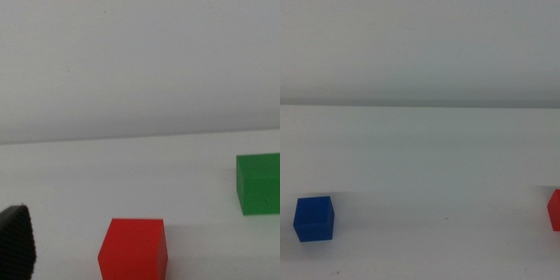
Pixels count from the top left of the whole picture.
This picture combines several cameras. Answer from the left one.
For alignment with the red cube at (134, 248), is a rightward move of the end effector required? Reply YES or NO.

NO.

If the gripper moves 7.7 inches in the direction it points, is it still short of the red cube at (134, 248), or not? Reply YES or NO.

NO.

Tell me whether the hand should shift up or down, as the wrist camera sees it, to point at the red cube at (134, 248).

Down.

